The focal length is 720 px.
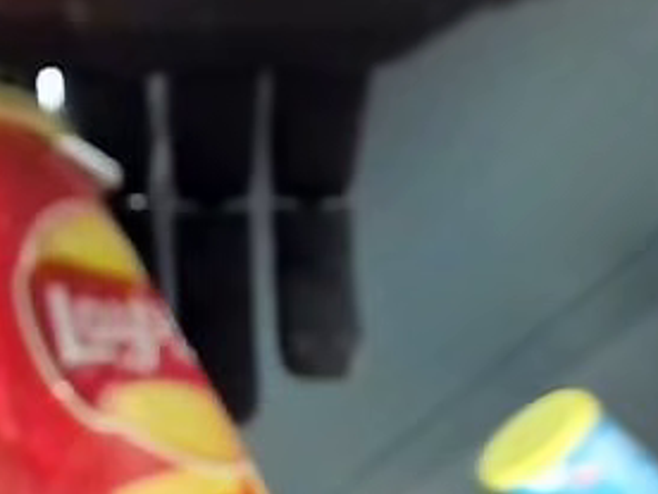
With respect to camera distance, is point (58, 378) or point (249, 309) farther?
point (249, 309)

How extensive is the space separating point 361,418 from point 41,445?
49.8cm

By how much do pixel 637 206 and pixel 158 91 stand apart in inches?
17.45

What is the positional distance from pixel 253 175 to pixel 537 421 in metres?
0.32

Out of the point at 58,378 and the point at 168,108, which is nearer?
the point at 58,378

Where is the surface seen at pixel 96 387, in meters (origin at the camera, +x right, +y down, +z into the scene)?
(-0.027, 0.016, 0.080)

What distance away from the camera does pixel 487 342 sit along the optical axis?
20.73 inches

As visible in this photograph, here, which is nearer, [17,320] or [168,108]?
[17,320]

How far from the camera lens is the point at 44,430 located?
74 mm

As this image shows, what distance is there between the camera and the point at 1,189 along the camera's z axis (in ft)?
0.28

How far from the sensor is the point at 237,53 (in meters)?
0.08

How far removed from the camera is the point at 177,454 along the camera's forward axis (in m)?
0.08

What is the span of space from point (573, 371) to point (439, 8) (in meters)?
0.48

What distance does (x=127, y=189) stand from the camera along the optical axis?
0.12 meters

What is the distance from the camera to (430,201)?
0.52 metres

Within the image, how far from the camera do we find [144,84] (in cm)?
10.6

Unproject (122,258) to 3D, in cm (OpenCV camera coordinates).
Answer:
(-2.9, 0.2, 9.6)

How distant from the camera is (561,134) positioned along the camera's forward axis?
0.50 meters

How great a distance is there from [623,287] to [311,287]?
41.6 centimetres

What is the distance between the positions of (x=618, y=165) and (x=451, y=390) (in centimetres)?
18.3

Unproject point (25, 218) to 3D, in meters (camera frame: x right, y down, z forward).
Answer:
(-0.039, -0.004, 0.086)
